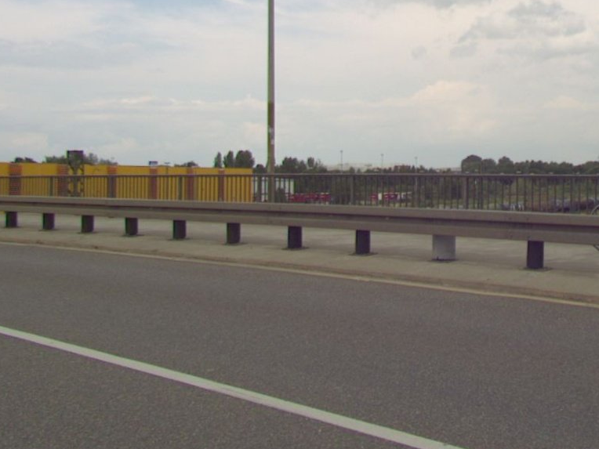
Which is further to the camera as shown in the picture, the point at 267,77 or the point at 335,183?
the point at 267,77

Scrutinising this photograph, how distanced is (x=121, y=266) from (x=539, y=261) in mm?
5881

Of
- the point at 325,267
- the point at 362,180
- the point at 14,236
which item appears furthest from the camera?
the point at 14,236

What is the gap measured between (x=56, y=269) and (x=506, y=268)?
6.05m

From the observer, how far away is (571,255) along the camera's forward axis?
958 cm

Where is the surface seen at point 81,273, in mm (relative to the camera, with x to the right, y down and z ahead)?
(-2710, 578, 10786)

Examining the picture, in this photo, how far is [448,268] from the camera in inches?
350

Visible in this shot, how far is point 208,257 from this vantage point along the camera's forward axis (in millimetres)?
11485

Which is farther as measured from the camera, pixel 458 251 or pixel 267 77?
pixel 267 77

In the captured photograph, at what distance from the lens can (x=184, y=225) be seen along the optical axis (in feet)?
43.8

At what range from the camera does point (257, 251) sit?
37.6 feet

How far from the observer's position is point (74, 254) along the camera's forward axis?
42.1 ft

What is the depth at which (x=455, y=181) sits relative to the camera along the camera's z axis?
40.9ft

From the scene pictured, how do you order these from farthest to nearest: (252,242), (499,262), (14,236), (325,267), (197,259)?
1. (14,236)
2. (252,242)
3. (197,259)
4. (325,267)
5. (499,262)

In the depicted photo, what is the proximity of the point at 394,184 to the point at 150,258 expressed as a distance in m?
4.17

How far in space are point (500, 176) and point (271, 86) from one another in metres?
5.94

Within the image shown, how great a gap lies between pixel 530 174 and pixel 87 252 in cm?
704

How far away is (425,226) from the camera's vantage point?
9296 mm

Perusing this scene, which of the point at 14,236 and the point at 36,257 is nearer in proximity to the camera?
the point at 36,257

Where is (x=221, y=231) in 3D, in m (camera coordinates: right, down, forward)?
(-1.35, 0.11, 14.86)

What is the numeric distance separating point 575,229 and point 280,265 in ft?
13.3

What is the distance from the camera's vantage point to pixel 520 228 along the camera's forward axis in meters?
8.26

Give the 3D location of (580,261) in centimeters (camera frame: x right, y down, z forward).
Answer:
(336, 46, 905)
